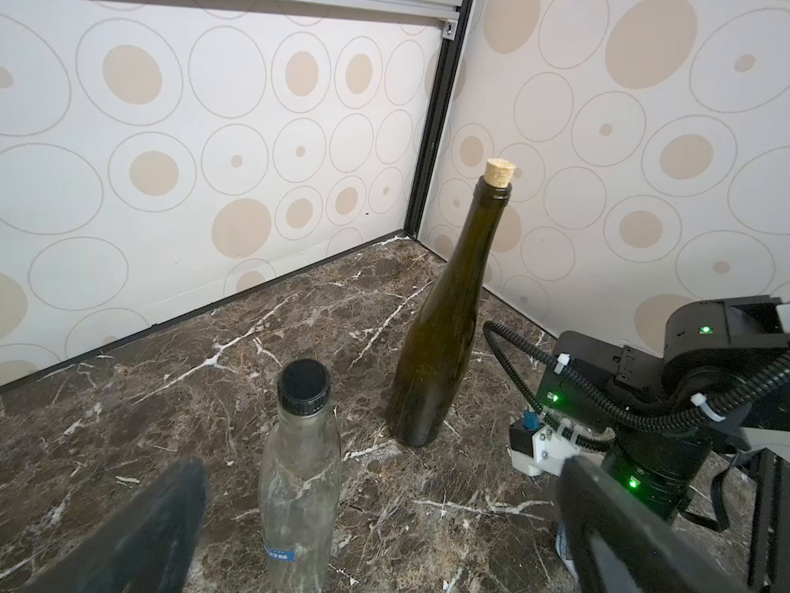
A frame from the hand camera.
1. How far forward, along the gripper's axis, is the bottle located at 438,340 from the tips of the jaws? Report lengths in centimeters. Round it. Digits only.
23
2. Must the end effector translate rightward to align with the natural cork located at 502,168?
Yep
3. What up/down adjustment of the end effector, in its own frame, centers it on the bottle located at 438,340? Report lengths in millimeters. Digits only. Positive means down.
130
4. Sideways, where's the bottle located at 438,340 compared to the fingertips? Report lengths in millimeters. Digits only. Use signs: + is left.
-59
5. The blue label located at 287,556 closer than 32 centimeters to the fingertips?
Yep
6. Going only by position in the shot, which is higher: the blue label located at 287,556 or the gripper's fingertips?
The gripper's fingertips
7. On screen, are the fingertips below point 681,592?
Nope
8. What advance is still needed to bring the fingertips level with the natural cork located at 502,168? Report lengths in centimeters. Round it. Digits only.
22
